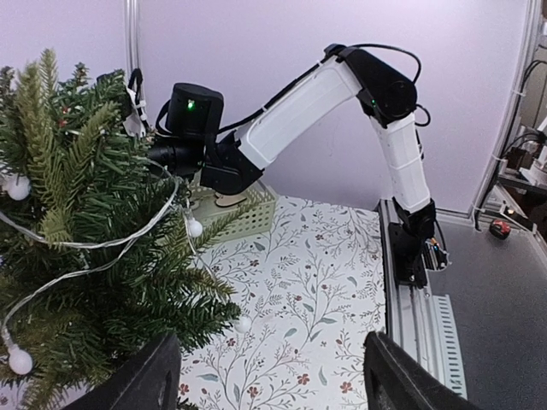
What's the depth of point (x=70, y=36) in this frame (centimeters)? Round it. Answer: 48
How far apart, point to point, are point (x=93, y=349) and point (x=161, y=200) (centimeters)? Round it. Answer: 12
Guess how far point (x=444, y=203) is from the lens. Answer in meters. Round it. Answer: 0.73
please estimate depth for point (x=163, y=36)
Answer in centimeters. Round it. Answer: 67
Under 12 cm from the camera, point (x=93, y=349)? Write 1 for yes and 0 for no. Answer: 0
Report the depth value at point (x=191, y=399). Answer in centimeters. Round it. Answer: 32
